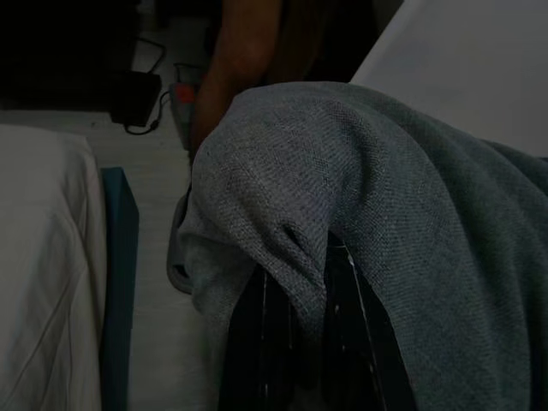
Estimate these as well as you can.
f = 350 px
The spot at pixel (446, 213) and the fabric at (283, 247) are 2.4 in apart.
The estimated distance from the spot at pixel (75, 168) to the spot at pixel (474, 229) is 21.9 in.
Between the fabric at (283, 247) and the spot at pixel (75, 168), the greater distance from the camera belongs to the spot at pixel (75, 168).
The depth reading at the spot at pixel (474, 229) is 4.8 in.
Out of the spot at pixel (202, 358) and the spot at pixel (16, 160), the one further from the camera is the spot at pixel (202, 358).
